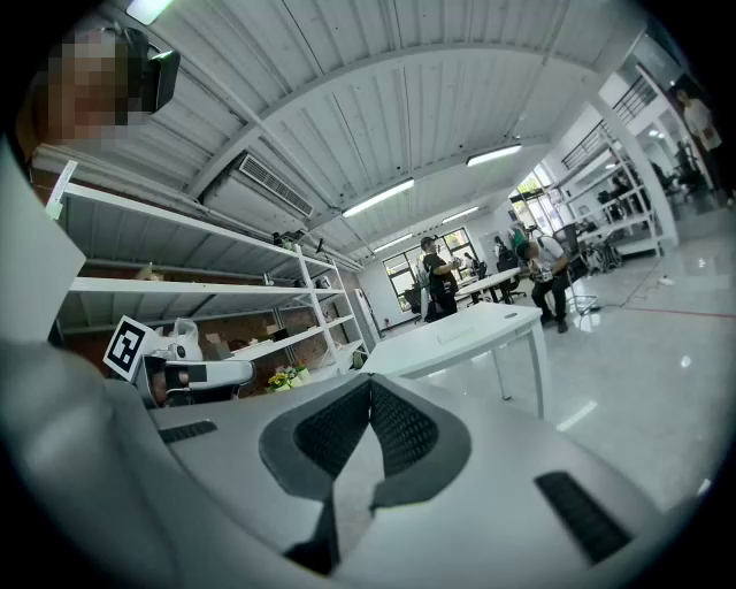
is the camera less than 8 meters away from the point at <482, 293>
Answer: yes
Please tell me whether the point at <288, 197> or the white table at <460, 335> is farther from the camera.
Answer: The point at <288, 197>.
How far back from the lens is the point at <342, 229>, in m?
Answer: Around 3.84 meters.
